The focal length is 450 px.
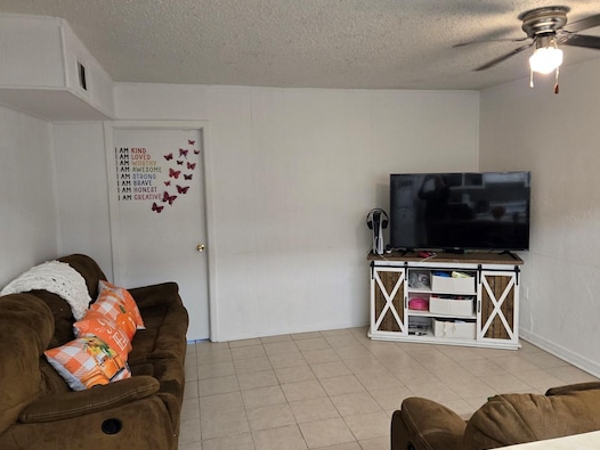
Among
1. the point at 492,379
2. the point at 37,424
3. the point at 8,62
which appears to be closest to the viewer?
the point at 37,424

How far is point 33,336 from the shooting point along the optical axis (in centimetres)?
206

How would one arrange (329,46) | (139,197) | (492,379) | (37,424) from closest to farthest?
(37,424), (329,46), (492,379), (139,197)

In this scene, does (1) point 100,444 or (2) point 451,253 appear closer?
(1) point 100,444

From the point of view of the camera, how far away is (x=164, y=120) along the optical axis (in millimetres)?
3988

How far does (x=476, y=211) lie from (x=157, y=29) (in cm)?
295

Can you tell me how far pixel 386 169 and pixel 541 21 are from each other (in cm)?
235

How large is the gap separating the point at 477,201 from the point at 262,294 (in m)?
2.16

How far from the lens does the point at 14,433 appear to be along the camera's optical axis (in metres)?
1.82

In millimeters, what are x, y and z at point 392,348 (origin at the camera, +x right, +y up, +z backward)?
(835, -1102, -4063)

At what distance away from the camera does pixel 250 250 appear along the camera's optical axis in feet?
14.1

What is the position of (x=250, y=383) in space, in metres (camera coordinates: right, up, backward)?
(-0.37, -1.20, -3.47)

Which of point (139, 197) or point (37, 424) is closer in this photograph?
point (37, 424)

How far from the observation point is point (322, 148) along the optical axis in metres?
4.34

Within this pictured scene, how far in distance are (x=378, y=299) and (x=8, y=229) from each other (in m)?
2.94

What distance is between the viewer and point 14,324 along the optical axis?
203 cm

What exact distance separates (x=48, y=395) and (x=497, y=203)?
139 inches

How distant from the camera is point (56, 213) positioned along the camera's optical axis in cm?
384

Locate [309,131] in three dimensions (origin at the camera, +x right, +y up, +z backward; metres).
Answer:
(0.09, 0.90, -4.29)

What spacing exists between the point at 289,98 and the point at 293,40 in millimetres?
1482

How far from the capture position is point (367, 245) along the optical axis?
14.8 ft

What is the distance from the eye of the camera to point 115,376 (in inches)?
93.5

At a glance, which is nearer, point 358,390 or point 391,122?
point 358,390
